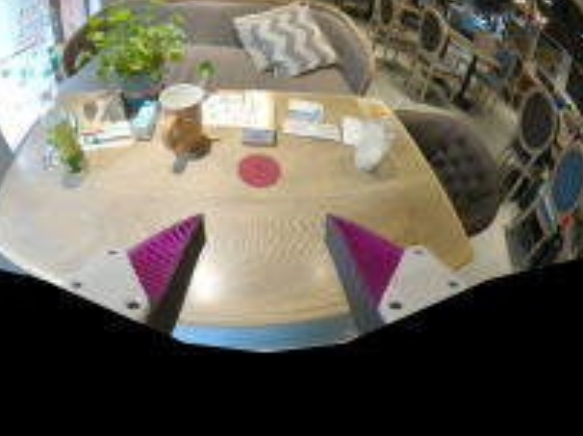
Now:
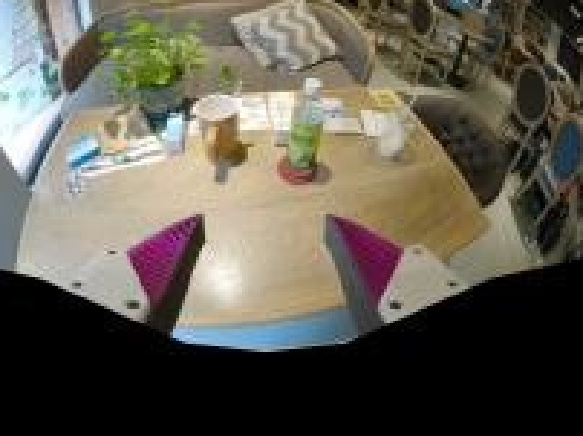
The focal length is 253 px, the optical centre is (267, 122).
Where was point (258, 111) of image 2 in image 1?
[233, 107]
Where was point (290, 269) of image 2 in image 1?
[225, 273]
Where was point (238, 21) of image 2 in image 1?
[239, 22]
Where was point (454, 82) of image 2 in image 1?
[461, 104]
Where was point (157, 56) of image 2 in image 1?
[135, 43]
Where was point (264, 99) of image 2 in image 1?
[242, 97]
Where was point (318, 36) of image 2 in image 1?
[318, 42]
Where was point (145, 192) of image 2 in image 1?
[106, 173]
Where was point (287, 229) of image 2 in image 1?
[232, 230]
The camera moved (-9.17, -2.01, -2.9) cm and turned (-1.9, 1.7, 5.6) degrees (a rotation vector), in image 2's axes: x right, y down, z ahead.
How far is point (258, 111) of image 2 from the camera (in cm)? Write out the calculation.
In image 1: (233, 107)
Lens distortion: small
With the camera's turn undone = (233, 107) rotated by (1.9, -1.7, -5.6) degrees = (224, 102)
Parallax in x = 224 − 258 = -34 px
Pixels from centre = 224 − 267 = -43 px
Depth = (focal length × move right − pixels from centre × move ahead) / parallax = (253 × (-9.17) − (-43) × (-2.9)) / (-34) = (-2320.01 − 124.7) / (-34) = -2444.71 / (-34) = 71.9 cm
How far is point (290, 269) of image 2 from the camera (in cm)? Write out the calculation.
In image 1: (225, 273)
Lens distortion: too large to triangulate
Estimated depth ≈ 37.9 cm
